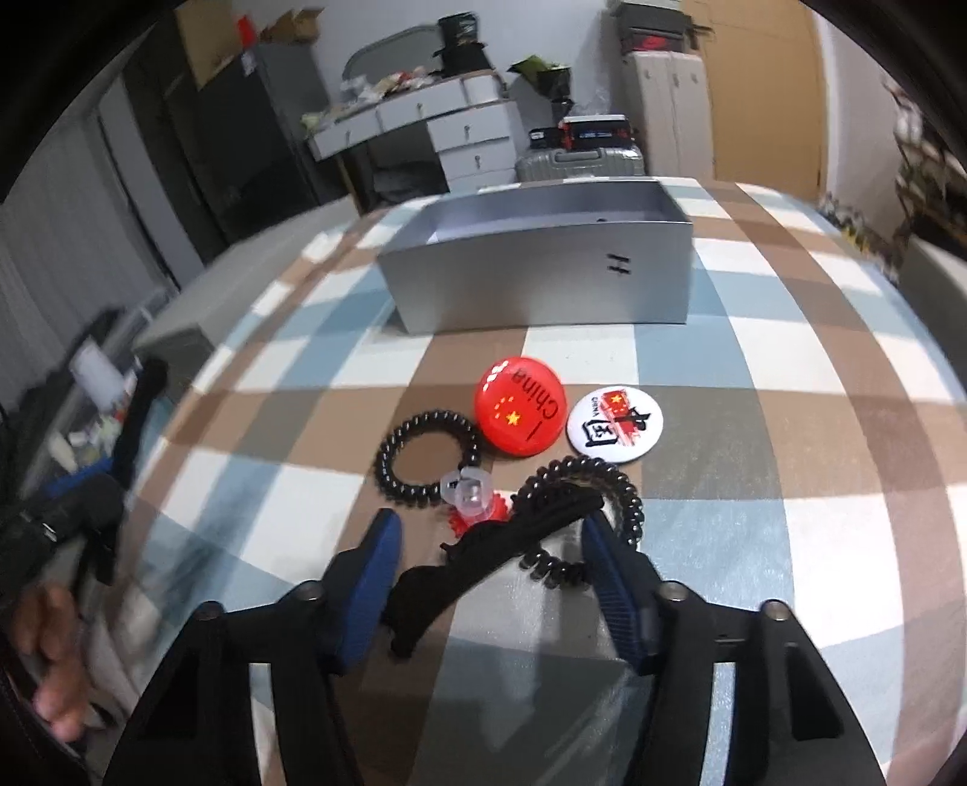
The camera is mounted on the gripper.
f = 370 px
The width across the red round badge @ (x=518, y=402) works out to 4.2cm.
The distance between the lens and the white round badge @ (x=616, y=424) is 15.4cm.
